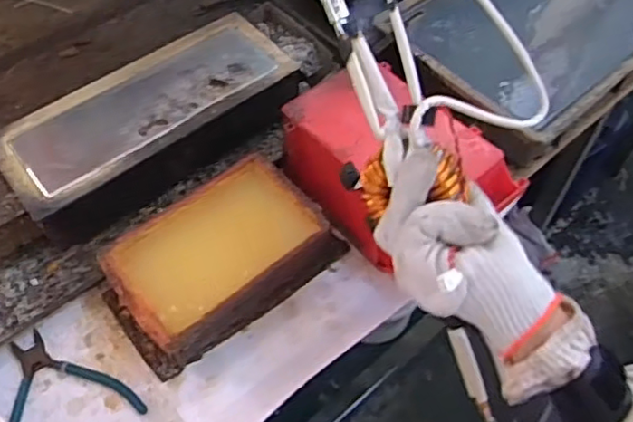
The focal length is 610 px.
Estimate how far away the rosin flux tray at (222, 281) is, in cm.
63.0
